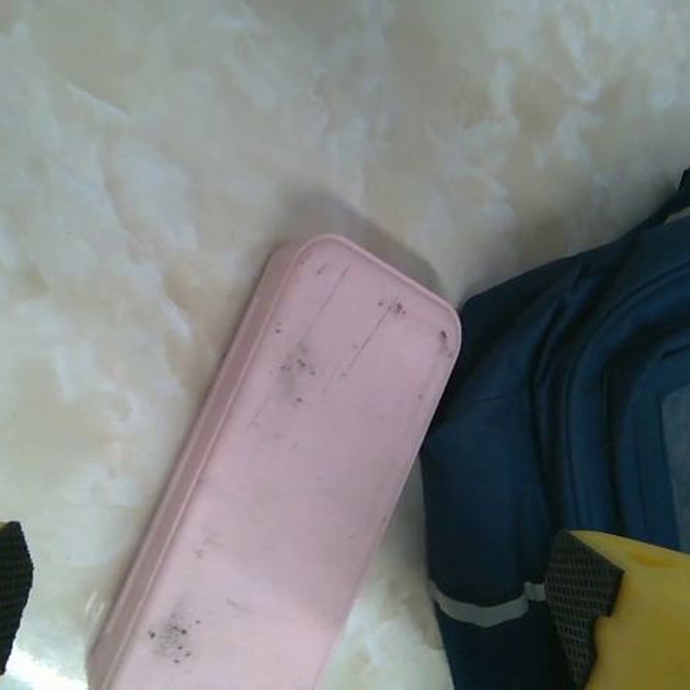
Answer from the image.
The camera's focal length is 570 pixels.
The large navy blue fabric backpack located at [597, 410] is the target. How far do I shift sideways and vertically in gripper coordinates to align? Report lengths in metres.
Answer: Right 0.12 metres; down 0.05 metres
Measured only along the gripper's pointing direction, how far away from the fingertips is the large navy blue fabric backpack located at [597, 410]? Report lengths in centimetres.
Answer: Roughly 12 centimetres
